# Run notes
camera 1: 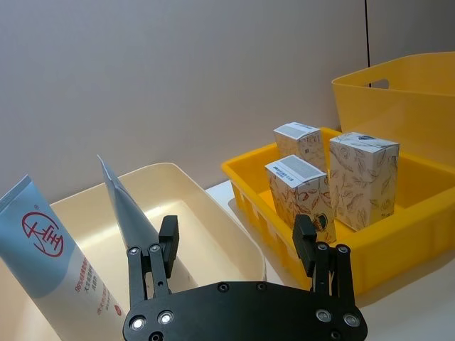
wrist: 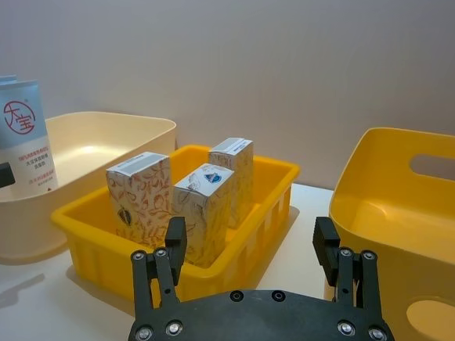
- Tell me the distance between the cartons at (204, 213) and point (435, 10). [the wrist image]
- 0.377m
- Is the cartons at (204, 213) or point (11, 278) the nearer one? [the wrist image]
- The cartons at (204, 213)
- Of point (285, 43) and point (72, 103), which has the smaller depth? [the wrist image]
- Point (285, 43)
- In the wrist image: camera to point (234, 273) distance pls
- 0.273m
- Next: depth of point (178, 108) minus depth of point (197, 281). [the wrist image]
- 0.344m
